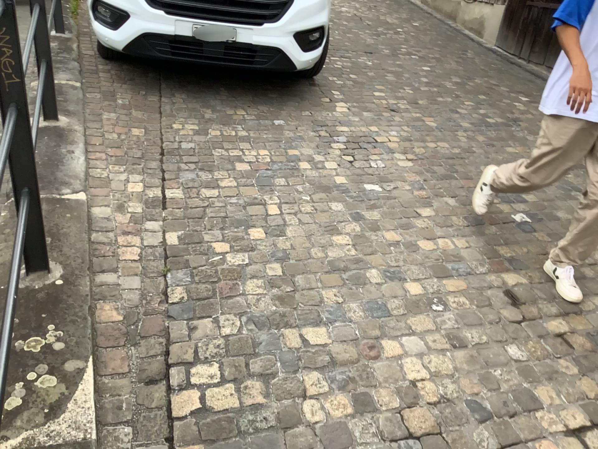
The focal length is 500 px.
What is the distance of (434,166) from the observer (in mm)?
3379

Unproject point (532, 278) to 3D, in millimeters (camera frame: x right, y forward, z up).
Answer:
(1138, 2363, -255)

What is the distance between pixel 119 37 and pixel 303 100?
1518 millimetres

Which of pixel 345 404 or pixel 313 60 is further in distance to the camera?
pixel 313 60

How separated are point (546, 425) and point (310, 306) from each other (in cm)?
92

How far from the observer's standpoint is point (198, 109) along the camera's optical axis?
12.3 feet

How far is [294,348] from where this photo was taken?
1.81 m

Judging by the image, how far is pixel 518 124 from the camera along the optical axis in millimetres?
4555

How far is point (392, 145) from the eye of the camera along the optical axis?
3.61m

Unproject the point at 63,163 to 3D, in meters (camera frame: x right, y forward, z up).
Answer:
(-1.24, 2.66, 0.33)

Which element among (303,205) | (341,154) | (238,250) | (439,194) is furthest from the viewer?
(341,154)

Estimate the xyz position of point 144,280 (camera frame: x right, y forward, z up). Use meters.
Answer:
(-0.61, 2.03, -0.23)

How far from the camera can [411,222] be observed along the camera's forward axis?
269cm

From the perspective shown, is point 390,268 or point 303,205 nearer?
point 390,268

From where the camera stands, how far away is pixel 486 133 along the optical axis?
13.6 ft

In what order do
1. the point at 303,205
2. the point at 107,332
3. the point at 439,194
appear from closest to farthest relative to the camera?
the point at 107,332 < the point at 303,205 < the point at 439,194

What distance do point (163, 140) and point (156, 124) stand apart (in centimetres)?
27

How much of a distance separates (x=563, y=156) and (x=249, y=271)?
4.77ft

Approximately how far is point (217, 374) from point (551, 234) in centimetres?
205

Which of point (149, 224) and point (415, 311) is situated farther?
point (149, 224)

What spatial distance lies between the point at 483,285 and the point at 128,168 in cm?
196

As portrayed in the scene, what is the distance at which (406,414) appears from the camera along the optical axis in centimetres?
162

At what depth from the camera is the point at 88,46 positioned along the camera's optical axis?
14.0 feet
